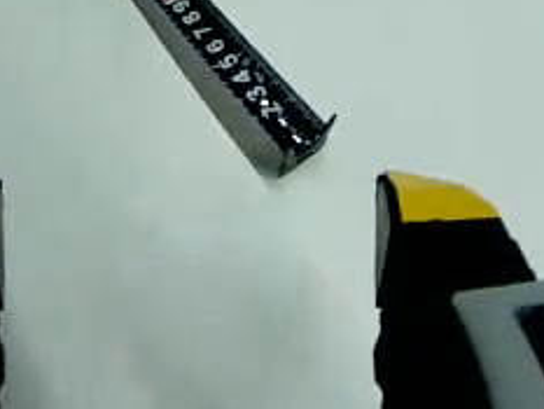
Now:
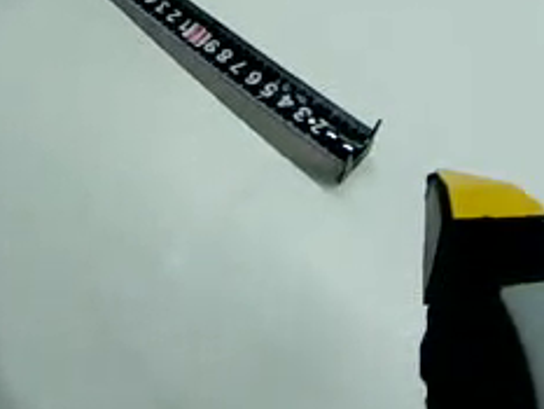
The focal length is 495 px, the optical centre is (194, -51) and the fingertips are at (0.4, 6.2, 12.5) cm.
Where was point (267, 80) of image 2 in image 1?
[228, 51]
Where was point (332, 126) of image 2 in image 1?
[284, 112]
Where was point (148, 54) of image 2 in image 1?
[120, 6]
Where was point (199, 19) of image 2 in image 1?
out of view
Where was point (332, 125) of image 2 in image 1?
[285, 110]
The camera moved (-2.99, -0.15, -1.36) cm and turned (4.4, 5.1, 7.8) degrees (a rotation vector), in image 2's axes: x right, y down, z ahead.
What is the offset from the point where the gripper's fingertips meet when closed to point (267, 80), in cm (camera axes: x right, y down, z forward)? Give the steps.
Match in image 1: (228, 51)
Lens distortion: small
With the camera's turn undone = (228, 51) rotated by (-4.4, -5.1, -7.8) degrees = (201, 88)
Shift in x = 201 - 267 = -66 px
Pixels from centre = 201 - 194 = 7 px
Depth = (focal length * move right - pixels from centre * move ahead) / shift = (495 * (-2.99) - 7 * (-1.36)) / (-66) = (-1480.05 - (-9.52)) / (-66) = -1470.53 / (-66) = 22.3 cm
Right of the camera ≈ 3.4 cm
Down from the camera ≈ 6.1 cm
Offset = (right, down, depth) - fingertips = (3.4, 6.1, 22.3) - (0.4, 6.2, 12.5) = (3.0, -0.1, 9.8) cm
Would closing now pinch that exact spot? no
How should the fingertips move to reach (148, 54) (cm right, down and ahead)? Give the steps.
Match in image 1: (120, 6)
Lens distortion: small
With the camera's turn undone = (120, 6) rotated by (-4.4, -5.1, -7.8) degrees = (84, 59)
Shift in x = 84 - 148 = -64 px
Pixels from centre = 84 - 194 = -110 px
Depth = (focal length * move right - pixels from centre * move ahead) / shift = (495 * (-2.99) - (-110) * (-1.36)) / (-64) = (-1480.05 - 149.6) / (-64) = -1629.65 / (-64) = 25.5 cm
Right of the camera ≈ -2.5 cm
Down from the camera ≈ 5.5 cm
Offset = (right, down, depth) - fingertips = (-2.5, 5.5, 25.5) - (0.4, 6.2, 12.5) = (-2.9, -0.7, 13.0) cm
Would closing now pinch that exact spot? no
